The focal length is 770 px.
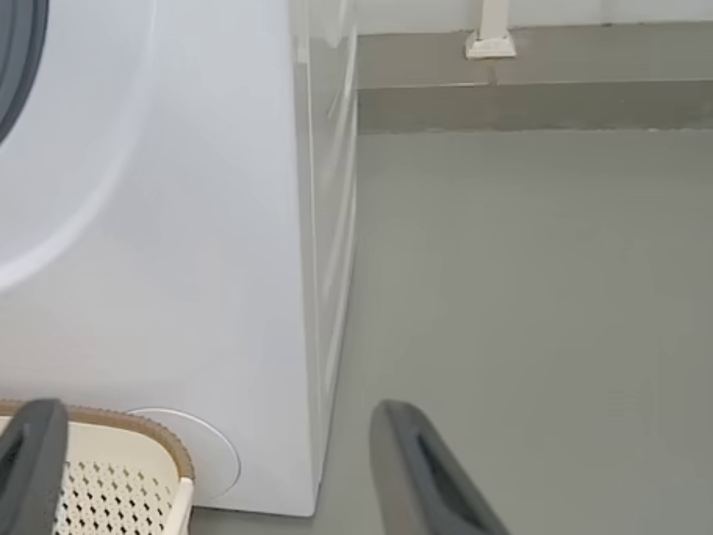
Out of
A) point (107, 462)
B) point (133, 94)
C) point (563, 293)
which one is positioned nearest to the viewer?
point (133, 94)

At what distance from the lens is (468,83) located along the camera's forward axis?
47.90 inches

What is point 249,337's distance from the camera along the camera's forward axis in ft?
1.653

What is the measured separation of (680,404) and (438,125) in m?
0.603

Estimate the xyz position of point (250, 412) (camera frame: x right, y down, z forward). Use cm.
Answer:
(-7.5, 10.5, 54.5)

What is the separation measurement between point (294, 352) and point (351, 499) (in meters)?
0.192

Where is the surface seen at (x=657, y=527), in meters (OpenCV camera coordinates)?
(0.220, 0.197, 0.627)

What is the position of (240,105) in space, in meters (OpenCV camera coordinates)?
(-0.063, -0.086, 0.413)

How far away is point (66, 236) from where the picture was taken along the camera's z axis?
1.560 ft

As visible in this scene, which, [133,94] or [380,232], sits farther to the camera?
[380,232]

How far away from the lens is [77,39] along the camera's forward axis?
0.414 meters

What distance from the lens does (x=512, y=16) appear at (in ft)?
4.471

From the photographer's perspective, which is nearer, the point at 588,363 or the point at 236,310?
the point at 236,310

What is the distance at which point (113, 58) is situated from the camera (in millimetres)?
417

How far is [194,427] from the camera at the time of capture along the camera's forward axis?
558 mm

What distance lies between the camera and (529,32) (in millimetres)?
1373

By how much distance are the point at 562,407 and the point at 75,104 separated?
50.8 centimetres

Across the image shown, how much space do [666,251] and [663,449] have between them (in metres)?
0.319

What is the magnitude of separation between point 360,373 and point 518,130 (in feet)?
1.883

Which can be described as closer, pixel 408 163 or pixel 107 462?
pixel 107 462

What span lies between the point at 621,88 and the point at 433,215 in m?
0.396

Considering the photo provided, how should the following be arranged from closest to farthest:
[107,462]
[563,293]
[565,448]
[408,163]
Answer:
[107,462] → [565,448] → [563,293] → [408,163]

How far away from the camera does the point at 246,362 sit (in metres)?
0.516
